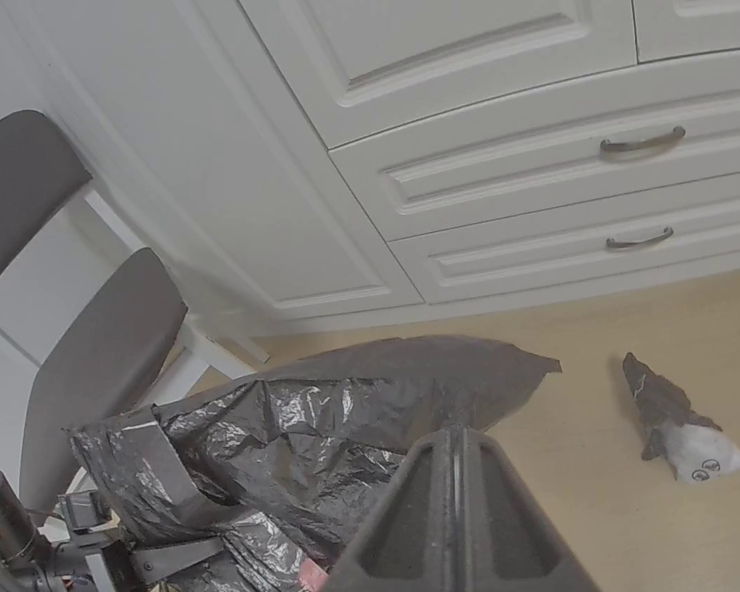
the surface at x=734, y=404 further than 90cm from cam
No.
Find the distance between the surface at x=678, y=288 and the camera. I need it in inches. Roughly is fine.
21in.
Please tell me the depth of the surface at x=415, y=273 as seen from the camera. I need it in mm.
648mm.
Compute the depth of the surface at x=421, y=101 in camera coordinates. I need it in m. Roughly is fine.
0.39m.
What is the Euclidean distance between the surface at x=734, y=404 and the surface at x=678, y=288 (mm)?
240mm.
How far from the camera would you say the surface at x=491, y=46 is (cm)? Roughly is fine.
31cm.
